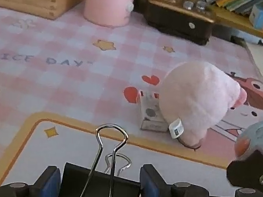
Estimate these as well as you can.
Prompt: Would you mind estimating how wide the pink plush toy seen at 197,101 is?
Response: 7.7 cm

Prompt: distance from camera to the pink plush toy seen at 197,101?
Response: 27.2 cm

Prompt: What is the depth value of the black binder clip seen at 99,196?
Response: 13.8 cm

